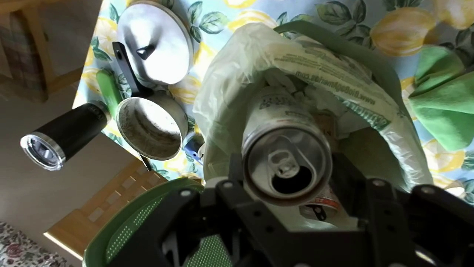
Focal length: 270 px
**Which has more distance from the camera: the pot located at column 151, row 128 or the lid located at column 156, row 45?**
the pot

